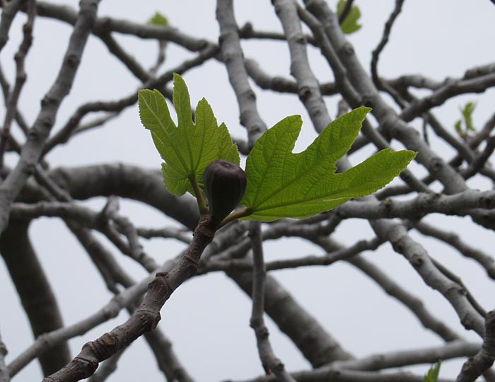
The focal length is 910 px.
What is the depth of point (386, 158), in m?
0.444
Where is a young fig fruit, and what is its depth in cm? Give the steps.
Location: (223, 187)
Edges: (219, 223), (226, 160)
Apparent span = sqrt((226 - 219)**2 + (223 - 160)**2) = 63 px
Actual span ~ 2.9 cm
Depth = focal length * actual span / apparent span = 910 * 2.9 / 63 = 41.9 cm
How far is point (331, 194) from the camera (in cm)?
45.7
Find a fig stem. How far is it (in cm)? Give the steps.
Location: (199, 196)
Edges: (192, 175), (205, 214)
Apparent span = sqrt((205 - 192)**2 + (214 - 175)**2) = 41 px
Actual span ~ 2.1 cm
Depth = focal length * actual span / apparent span = 910 * 2.1 / 41 = 46.6 cm
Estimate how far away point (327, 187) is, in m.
0.454
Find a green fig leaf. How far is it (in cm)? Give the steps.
Location: (313, 170)
Edges: (247, 185), (412, 151)
Apparent span = sqrt((412 - 247)**2 + (185 - 151)**2) = 168 px
Actual span ~ 8.4 cm
Depth = focal length * actual span / apparent span = 910 * 8.4 / 168 = 45.5 cm
